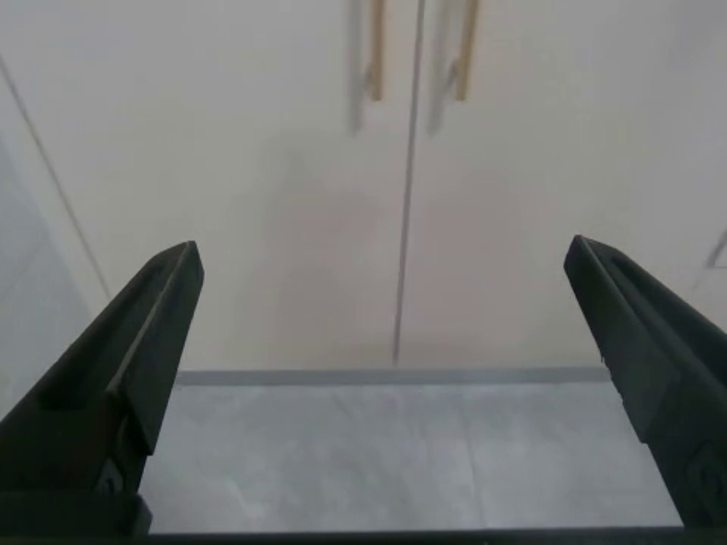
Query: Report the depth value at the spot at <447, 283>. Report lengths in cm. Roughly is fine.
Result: 66cm
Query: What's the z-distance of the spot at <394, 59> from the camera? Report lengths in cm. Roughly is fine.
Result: 45cm
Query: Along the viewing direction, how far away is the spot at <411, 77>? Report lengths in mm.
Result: 469mm
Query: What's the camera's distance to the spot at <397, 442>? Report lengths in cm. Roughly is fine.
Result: 78cm
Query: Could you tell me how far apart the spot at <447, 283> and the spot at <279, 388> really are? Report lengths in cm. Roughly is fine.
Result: 36cm
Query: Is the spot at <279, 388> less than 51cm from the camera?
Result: No
